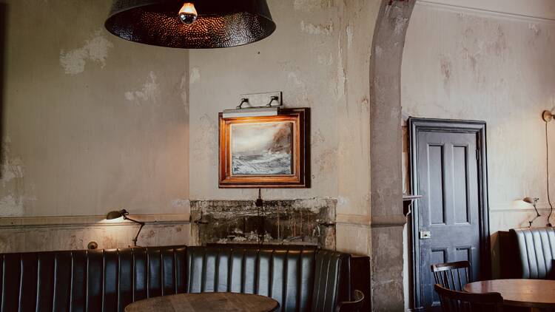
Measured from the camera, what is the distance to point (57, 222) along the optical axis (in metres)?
5.00

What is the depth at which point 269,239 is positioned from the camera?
5223mm

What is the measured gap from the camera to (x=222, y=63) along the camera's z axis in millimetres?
5434

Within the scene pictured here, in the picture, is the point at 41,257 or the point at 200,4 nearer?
the point at 200,4

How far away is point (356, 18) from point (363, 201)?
1.68m

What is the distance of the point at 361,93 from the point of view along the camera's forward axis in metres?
4.77

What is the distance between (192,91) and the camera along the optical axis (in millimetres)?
5516

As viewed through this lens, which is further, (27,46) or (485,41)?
(485,41)

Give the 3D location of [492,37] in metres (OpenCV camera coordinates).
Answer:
(2.73, -1.51, 6.80)

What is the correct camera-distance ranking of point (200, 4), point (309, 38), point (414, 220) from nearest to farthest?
1. point (200, 4)
2. point (309, 38)
3. point (414, 220)

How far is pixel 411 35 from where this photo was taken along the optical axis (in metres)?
6.32

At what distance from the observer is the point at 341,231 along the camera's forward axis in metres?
4.98

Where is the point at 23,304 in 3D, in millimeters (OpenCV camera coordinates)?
(-2010, 1179, 4234)

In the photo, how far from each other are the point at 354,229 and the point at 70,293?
246 centimetres

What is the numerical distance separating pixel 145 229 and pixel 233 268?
1.14m

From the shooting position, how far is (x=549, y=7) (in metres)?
7.16

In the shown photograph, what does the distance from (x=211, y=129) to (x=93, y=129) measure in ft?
3.74

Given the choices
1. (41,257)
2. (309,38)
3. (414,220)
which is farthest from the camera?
(414,220)

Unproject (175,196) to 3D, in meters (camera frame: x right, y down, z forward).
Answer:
(-1.03, 0.41, 5.44)

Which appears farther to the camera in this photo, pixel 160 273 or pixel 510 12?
pixel 510 12

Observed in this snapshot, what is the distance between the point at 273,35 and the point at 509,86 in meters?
3.40

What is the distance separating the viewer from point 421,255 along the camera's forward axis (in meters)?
6.21

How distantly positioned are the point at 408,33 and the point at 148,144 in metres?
3.26
